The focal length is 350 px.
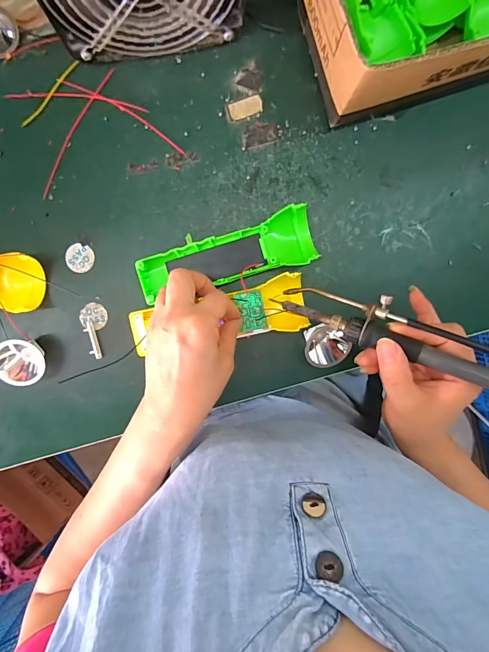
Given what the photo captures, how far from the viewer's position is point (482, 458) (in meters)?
1.084

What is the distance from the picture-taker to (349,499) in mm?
213

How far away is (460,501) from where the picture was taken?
0.215 m

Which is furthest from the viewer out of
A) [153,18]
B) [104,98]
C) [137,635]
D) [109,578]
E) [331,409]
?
[331,409]

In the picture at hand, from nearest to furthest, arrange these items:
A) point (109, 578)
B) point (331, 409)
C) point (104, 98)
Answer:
point (109, 578)
point (104, 98)
point (331, 409)

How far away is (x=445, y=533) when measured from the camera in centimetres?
19.9

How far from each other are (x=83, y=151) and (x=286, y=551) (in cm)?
36.3

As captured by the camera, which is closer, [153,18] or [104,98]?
[153,18]

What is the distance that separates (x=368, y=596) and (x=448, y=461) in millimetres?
157

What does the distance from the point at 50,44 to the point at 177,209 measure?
0.180 m

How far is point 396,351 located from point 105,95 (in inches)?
13.18

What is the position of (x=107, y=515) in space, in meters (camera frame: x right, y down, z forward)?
(-0.105, 0.145, 0.258)

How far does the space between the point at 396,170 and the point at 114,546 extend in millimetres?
381

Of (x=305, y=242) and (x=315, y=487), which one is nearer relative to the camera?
(x=315, y=487)

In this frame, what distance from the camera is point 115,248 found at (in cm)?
33.8

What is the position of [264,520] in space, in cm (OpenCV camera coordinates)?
(1.1, 11.2, 19.8)

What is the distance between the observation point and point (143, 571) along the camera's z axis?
182mm

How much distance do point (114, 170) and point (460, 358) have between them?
0.328 metres

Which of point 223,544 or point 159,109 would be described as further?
point 159,109

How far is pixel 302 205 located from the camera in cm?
32.1

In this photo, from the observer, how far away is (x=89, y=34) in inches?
11.41

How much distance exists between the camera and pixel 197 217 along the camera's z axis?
0.341 metres

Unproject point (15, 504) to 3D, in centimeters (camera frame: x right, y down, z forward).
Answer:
(-58.5, 45.6, 85.7)
